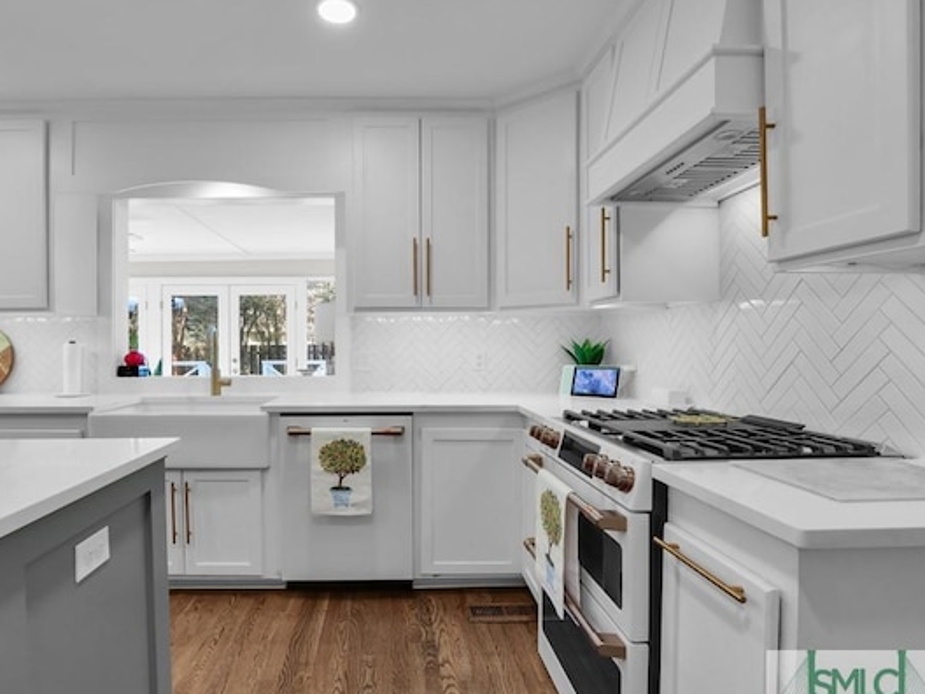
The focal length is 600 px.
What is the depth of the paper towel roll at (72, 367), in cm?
321.1
